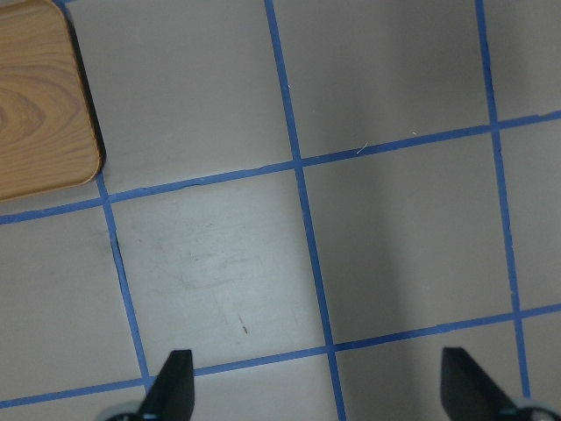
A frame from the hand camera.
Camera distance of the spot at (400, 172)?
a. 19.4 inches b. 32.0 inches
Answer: a
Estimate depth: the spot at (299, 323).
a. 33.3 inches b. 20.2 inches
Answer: b
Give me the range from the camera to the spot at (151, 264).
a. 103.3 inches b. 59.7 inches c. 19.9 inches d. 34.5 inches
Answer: c
